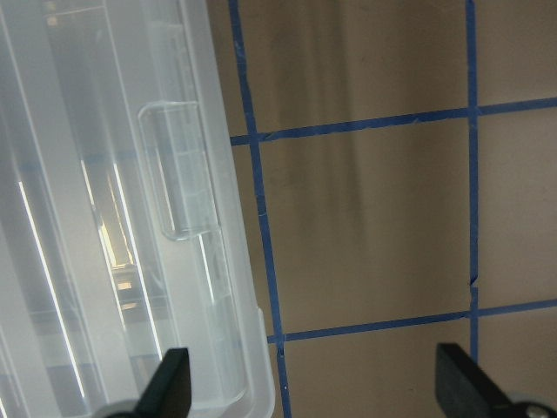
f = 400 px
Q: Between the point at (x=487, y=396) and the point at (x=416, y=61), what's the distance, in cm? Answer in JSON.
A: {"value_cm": 38.2}
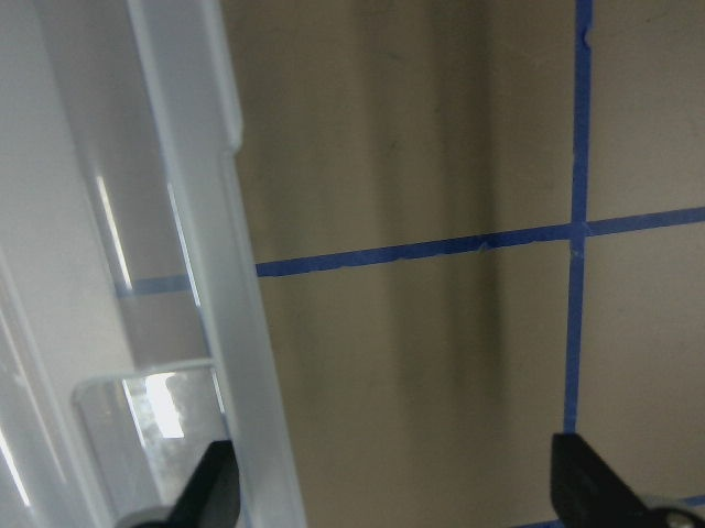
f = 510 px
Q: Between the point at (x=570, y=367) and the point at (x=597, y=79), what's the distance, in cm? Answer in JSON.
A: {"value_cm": 19.1}
